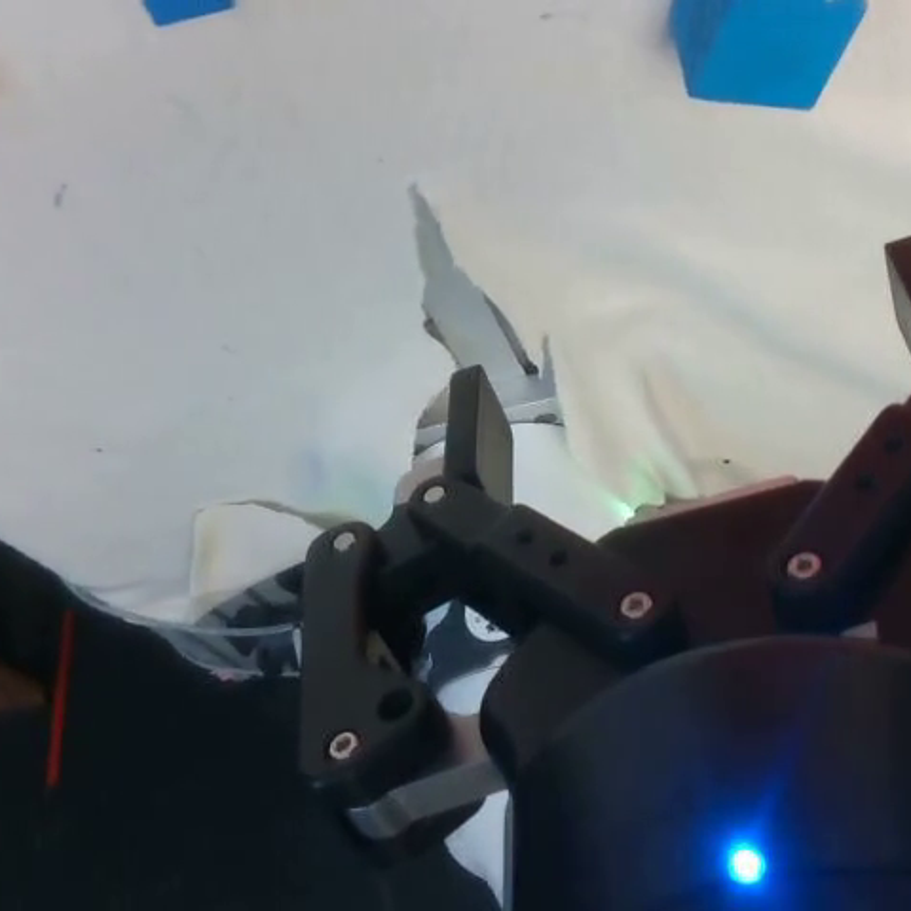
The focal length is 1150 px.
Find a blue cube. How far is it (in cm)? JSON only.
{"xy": [765, 44], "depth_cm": 41.0}
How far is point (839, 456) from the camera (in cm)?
76.1
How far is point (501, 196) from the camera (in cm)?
53.1
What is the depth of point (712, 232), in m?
0.564
